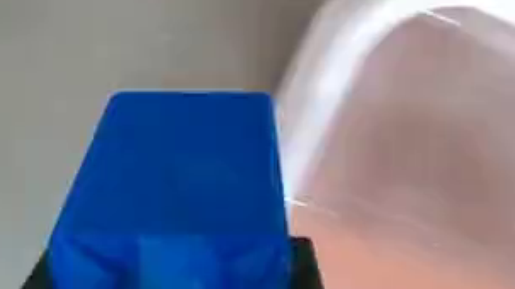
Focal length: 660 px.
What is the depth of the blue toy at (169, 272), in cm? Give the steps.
Actual span: about 4.2 cm
Opposite edges: (51, 272), (288, 272)
Apparent span = 288 - 51 = 237 px
Distance = focal length * actual span / apparent span = 660 * 4.2 / 237 = 11.7 cm
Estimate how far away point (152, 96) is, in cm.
17.6
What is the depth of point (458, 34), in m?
0.460
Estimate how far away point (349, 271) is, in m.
0.507
